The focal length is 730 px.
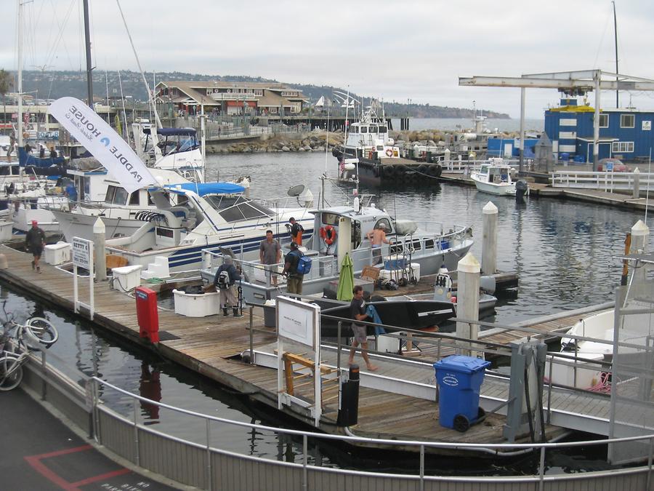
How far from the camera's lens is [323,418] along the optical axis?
10.8 m

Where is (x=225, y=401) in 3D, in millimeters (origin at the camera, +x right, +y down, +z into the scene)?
(-1880, 2884, 13461)

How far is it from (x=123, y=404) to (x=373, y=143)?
5707cm

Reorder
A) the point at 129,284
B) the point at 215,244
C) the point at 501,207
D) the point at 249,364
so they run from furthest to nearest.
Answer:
the point at 501,207 > the point at 215,244 > the point at 129,284 > the point at 249,364

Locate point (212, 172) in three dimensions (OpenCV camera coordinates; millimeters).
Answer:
(-11728, -7521, 74375)

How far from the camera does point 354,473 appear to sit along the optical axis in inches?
309

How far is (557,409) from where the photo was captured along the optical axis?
34.5 ft

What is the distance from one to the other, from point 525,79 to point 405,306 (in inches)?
1660

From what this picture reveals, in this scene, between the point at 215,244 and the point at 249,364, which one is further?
the point at 215,244

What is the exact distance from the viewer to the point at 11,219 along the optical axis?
3109 centimetres

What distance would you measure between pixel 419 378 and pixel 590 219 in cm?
3133

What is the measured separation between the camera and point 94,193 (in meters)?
29.2

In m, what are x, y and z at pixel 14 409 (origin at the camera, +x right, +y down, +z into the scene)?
(-4.69, 2.46, 10.88)

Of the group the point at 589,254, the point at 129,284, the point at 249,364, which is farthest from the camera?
the point at 589,254

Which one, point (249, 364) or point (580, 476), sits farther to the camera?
point (249, 364)

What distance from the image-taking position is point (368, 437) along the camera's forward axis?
10.3 m

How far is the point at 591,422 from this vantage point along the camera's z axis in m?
10.2

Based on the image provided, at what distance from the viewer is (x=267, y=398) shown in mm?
12070

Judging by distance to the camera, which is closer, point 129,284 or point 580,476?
point 580,476

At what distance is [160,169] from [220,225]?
733 cm

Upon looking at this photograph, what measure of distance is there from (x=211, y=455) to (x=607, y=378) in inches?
264

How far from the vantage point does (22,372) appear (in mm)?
11820

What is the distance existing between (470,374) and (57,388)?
608 cm
